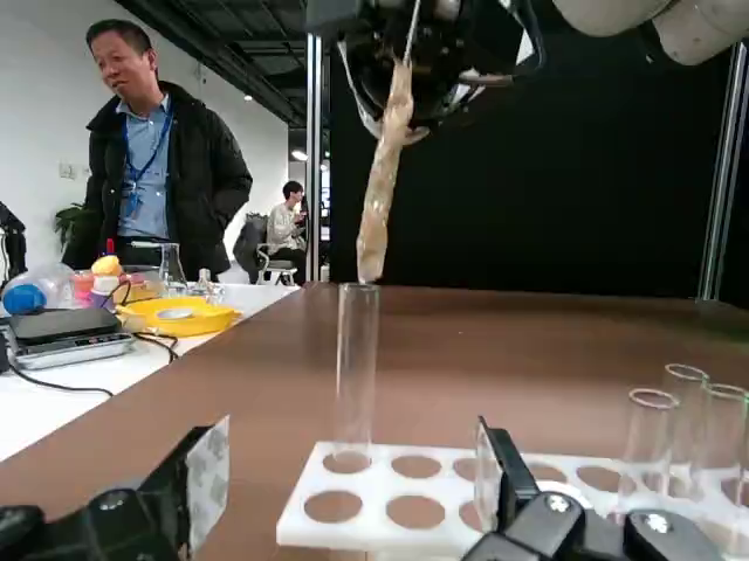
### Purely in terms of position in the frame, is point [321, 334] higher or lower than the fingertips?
higher

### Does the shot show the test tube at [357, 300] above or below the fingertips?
above

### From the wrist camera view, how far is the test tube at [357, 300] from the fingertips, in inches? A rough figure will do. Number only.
3

